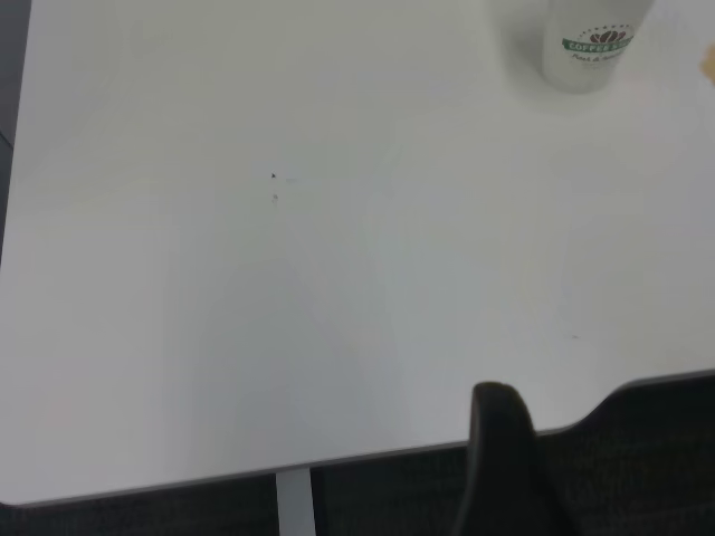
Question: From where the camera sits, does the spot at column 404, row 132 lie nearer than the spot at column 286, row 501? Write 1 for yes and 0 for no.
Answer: 1

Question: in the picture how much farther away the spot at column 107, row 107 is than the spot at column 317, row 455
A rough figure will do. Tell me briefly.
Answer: Around 139 mm deeper.

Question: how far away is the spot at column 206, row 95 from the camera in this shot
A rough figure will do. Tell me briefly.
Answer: I'd estimate 606 mm.

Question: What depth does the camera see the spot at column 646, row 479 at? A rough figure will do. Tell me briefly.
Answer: The spot at column 646, row 479 sits about 1260 mm away.

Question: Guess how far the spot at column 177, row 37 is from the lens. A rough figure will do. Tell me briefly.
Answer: Maybe 638 mm.

